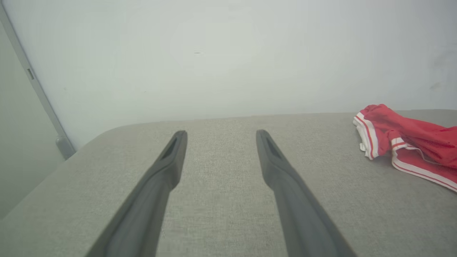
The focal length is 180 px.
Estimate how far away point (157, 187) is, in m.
0.068
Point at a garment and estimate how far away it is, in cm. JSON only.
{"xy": [421, 142], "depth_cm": 25.2}
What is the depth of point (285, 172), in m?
0.075
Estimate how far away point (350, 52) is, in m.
0.563
